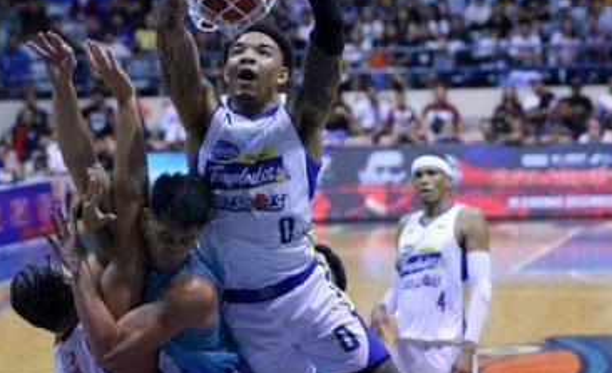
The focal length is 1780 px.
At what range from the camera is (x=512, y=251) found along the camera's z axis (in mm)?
20084

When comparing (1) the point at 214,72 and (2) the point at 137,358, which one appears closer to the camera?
(2) the point at 137,358

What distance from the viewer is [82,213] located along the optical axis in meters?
5.57

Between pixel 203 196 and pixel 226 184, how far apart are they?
385mm

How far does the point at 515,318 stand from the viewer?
50.6 feet

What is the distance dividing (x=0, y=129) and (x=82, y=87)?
1372 mm

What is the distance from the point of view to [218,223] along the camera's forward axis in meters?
5.94

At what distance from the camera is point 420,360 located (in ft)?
29.7

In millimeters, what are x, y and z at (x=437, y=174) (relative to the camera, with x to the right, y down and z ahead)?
(681, -61, 9215)

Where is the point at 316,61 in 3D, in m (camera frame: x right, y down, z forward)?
(0.04, -0.42, 5.91)

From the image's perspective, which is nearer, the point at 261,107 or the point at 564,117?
the point at 261,107

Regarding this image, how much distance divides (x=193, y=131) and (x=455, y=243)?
3.32 meters

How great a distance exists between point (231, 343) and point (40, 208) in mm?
16861

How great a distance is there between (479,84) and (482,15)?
5.62 feet

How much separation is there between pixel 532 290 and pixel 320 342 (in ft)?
37.4

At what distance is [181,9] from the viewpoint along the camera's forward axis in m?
5.87

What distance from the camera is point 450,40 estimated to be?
27092mm

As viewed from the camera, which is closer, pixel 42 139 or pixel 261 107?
pixel 261 107

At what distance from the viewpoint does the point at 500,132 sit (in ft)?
77.1

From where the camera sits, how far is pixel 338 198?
76.6 ft

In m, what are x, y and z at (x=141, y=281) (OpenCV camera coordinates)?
(-0.52, 0.30, 5.59)

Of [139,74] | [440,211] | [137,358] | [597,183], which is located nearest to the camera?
[137,358]

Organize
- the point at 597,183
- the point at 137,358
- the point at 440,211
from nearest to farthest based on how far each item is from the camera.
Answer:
the point at 137,358 → the point at 440,211 → the point at 597,183
